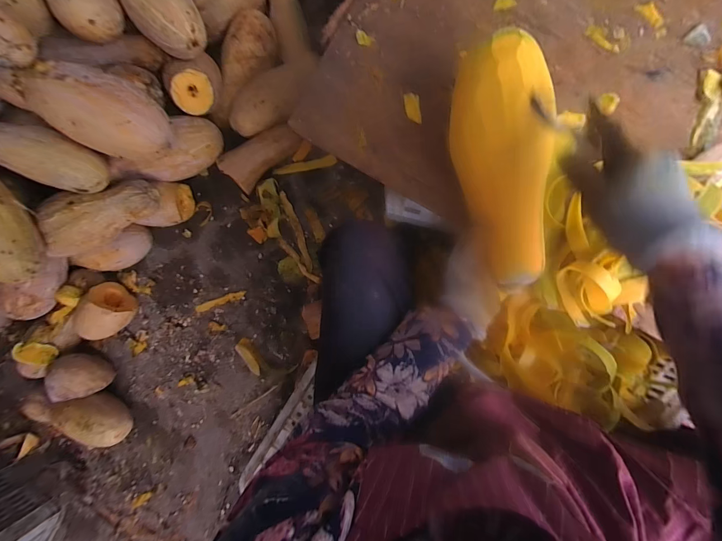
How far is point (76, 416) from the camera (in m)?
0.828
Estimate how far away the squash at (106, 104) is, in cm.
62.3
